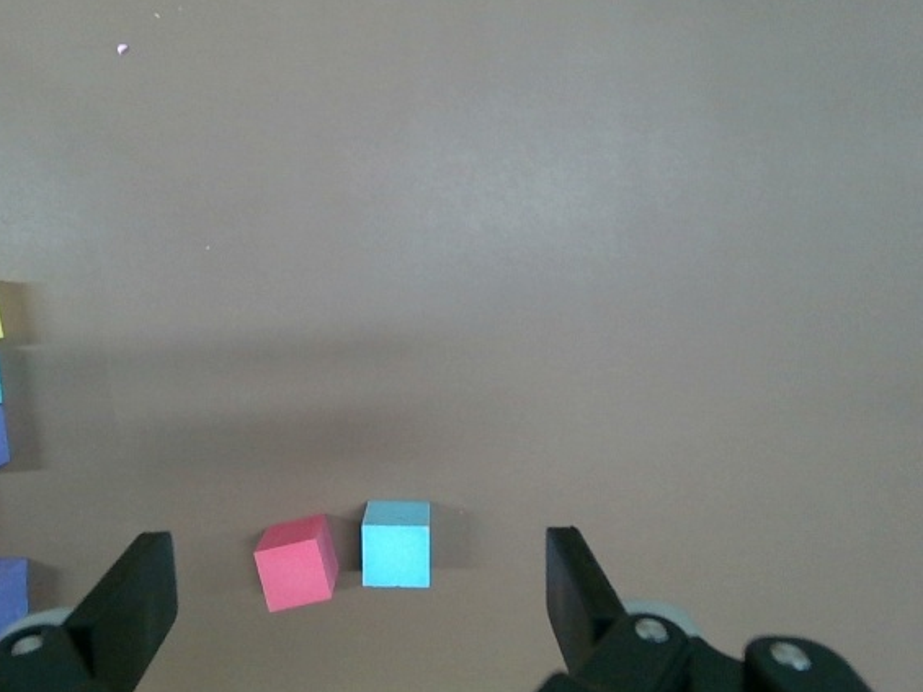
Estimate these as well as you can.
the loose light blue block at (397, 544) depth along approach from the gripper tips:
38.7 centimetres
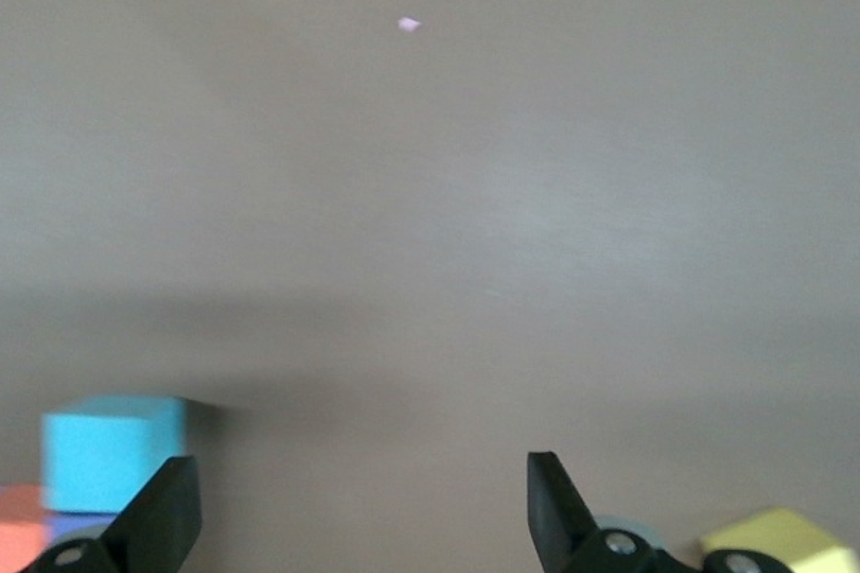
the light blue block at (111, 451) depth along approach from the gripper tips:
16.6 centimetres
